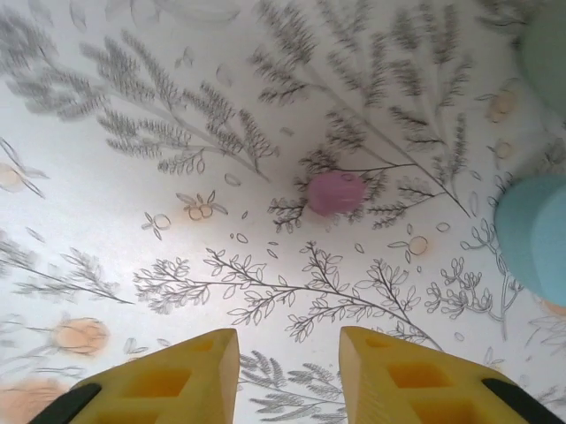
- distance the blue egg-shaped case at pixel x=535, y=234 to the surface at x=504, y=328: 65 mm
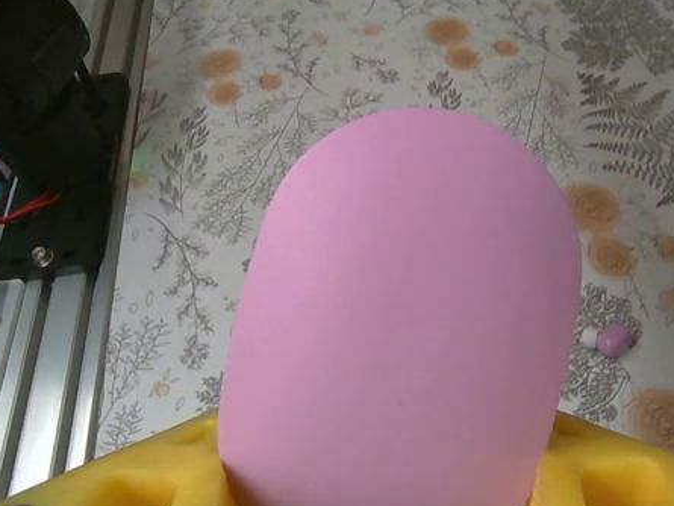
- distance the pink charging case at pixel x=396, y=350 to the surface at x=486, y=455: 16 mm
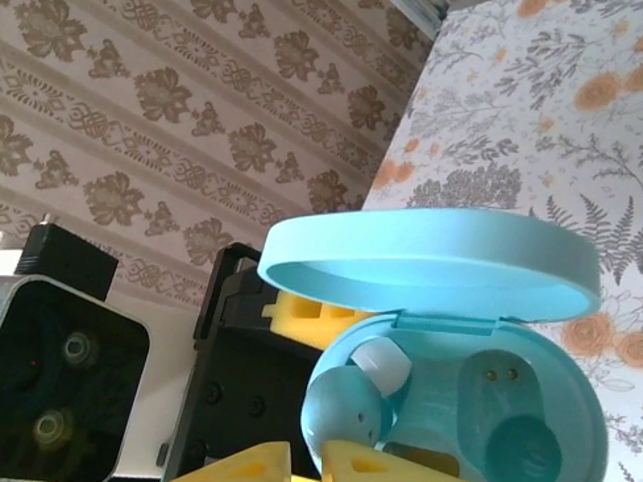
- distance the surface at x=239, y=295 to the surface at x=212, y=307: 12 mm
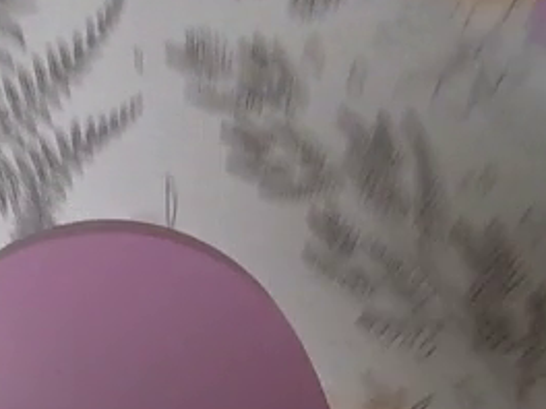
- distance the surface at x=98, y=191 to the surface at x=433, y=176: 73 mm
